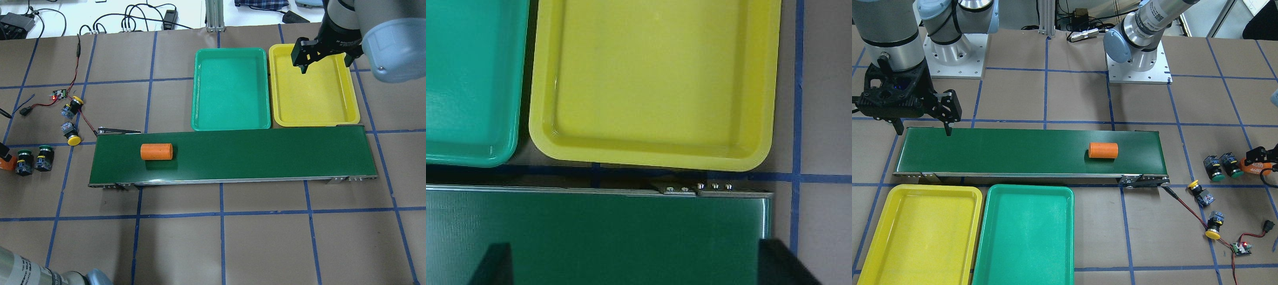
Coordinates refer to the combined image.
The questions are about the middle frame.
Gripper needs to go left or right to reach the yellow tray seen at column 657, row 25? right
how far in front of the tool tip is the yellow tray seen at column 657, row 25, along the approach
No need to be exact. 0.31 m
